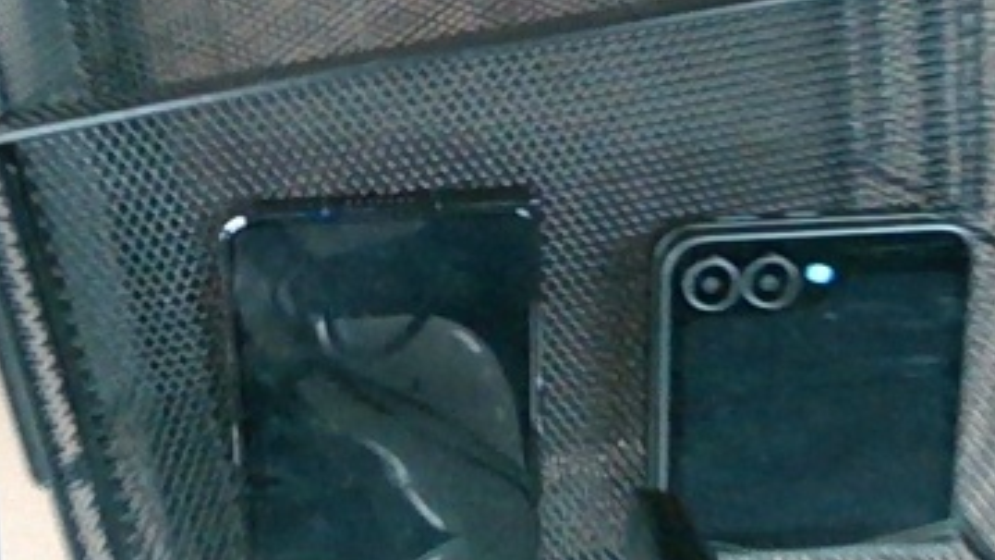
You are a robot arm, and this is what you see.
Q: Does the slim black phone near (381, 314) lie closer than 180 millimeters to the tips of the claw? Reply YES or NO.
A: YES
